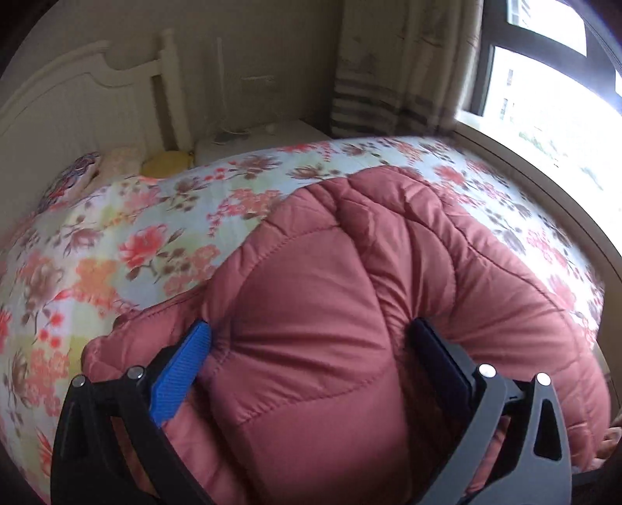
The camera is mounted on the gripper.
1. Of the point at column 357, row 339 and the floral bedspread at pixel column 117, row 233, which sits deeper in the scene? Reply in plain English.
the floral bedspread at pixel column 117, row 233
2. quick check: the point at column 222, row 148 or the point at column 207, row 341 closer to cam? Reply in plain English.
That's the point at column 207, row 341.
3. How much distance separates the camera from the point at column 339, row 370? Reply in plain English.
The point at column 339, row 370 sits about 91 mm away.
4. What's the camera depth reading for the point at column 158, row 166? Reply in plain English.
About 752 mm.
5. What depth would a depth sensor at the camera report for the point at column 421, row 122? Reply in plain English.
Roughly 647 mm from the viewpoint.
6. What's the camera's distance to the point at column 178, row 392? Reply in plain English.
Depth: 72 mm.
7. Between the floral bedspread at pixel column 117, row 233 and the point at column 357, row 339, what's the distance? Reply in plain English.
Straight line: 333 mm.
